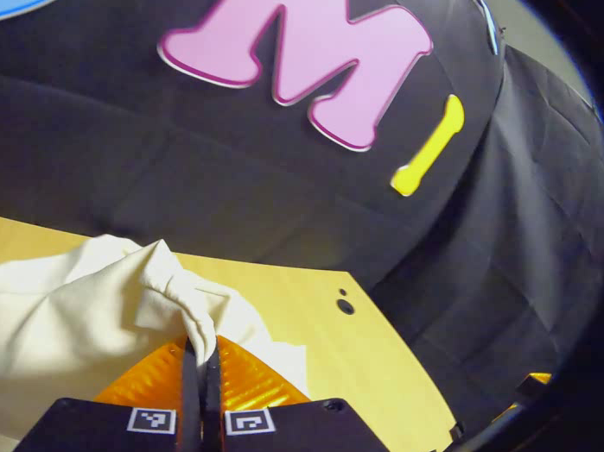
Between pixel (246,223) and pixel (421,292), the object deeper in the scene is pixel (421,292).
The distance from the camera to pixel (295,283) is 0.606 meters.
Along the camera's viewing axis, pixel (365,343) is 0.565 meters out.
